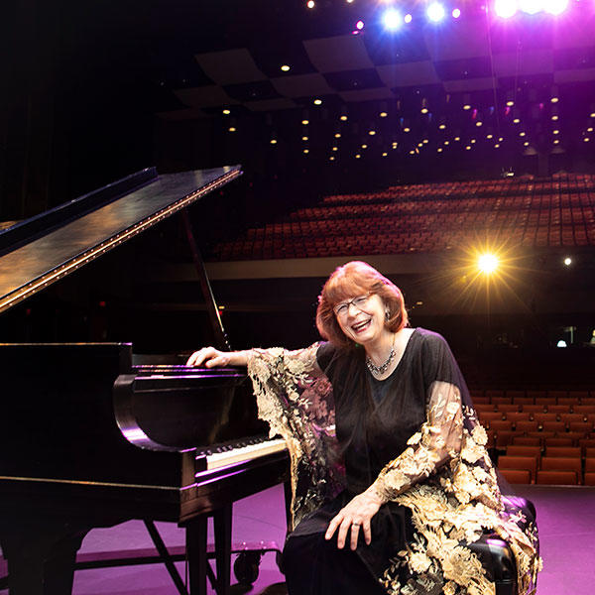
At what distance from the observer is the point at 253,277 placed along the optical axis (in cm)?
1298

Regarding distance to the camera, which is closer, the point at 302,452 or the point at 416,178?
the point at 302,452

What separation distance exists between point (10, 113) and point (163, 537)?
6.24 metres

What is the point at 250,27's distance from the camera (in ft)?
31.8

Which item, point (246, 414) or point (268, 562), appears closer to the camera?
point (246, 414)

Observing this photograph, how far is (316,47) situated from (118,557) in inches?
377

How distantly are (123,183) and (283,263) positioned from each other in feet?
33.1

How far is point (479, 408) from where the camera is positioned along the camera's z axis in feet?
28.5

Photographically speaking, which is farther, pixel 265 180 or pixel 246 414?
pixel 265 180

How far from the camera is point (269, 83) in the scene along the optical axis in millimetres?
12141

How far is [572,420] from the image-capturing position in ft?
24.4

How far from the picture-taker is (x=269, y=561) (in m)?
3.00

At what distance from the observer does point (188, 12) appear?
9188 millimetres

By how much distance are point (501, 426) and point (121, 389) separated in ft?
20.1

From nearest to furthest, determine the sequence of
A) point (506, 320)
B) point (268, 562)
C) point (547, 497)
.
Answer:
point (268, 562) → point (547, 497) → point (506, 320)

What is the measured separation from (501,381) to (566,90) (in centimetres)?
623

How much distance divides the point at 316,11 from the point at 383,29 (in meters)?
1.20

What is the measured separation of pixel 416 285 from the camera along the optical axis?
12484 mm

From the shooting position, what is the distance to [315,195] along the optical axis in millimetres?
18703

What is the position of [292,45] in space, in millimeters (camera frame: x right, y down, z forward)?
(-89, -4140, 10414)

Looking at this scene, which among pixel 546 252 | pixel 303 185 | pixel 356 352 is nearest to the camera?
pixel 356 352

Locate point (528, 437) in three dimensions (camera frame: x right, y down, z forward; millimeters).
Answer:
(2240, 1363, 6168)

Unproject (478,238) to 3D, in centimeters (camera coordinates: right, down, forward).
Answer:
(362, -118, 1270)
